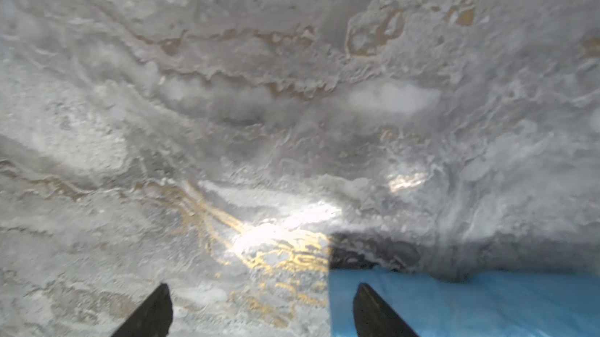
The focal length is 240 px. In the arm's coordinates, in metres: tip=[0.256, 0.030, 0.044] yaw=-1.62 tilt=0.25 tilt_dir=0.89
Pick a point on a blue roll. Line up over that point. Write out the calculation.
Blue roll: pixel (493, 324)
Going straight down, the gripper lands at: (280, 237)
Gap right in the picture: about 0.084 m
Gap up in the picture: about -0.004 m
Picture right, in the arm's axes = (cos(yaw), sin(yaw)) = (cos(-1.62), sin(-1.62)) = (-0.049, -0.999)
Picture up, in the arm's axes = (-sin(yaw), cos(yaw)) = (0.999, -0.049)
Move = gap right * picture right + gap up * picture up = 0.084 * (-0.049, -0.999) + (-0.004) * (0.999, -0.049) = (-0.008, -0.084) m
Goal = tip + move = (0.256, 0.030) + (-0.008, -0.084) = (0.248, -0.054) m
Length of the move = sqrt((-0.008)^2 + (-0.084)^2) = 0.084 m
Already lined up (within 0.02 m)? 0.084 >= 0.02, so no
